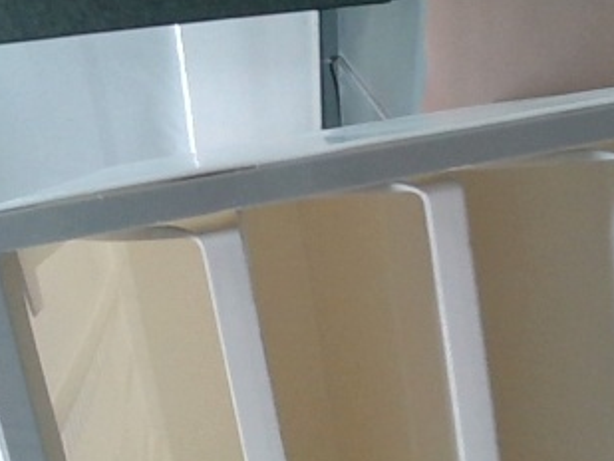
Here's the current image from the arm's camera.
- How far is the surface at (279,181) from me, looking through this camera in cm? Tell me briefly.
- 21.1 centimetres, roughly.
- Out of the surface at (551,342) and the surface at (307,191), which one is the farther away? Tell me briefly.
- The surface at (551,342) sits farther back.
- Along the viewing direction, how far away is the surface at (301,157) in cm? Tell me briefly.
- Its depth is about 21.2 centimetres.
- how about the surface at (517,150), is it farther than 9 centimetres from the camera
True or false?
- True.
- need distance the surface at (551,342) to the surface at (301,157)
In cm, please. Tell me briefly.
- Just about 11.9 centimetres.
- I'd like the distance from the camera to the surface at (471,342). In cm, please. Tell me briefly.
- 23.6 centimetres, roughly.
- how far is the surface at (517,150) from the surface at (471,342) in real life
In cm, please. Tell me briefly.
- Estimated: 6.0 centimetres.
